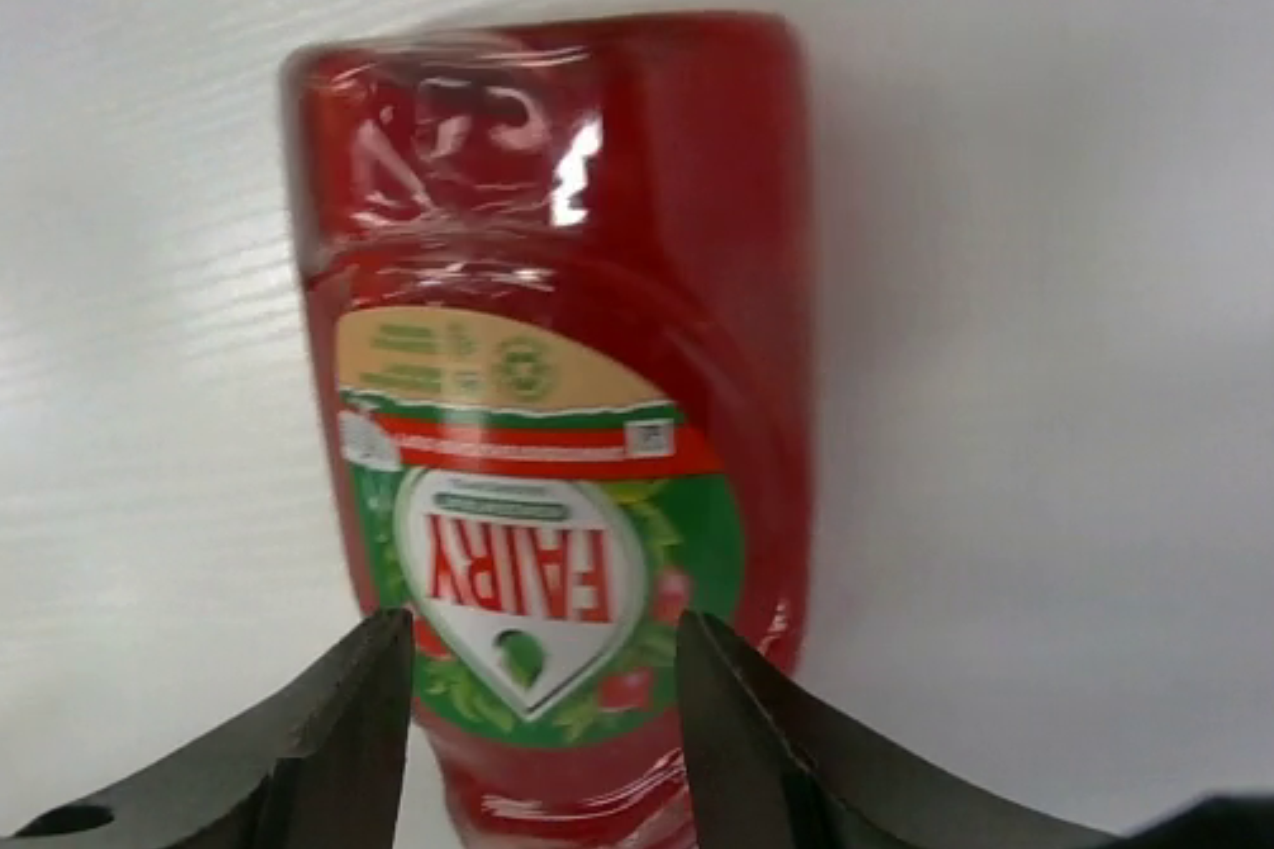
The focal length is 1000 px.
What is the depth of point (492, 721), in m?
0.177
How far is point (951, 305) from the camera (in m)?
0.181
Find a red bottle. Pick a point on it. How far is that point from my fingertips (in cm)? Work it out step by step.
Where the fingertips would meet: at (540, 634), depth ≈ 14.9 cm
Red bottle: at (555, 216), depth ≈ 14.5 cm
Forward = object depth - fingertip depth = 14.5 - 14.9 = -0.4 cm
Right of the fingertips ≈ 0.2 cm
Down from the fingertips ≈ -6.2 cm
Distance = √(forward² + right² + down²) = √((-0.4)² + 0.2² + (-6.2)²) = 6.2 cm
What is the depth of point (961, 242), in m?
0.176
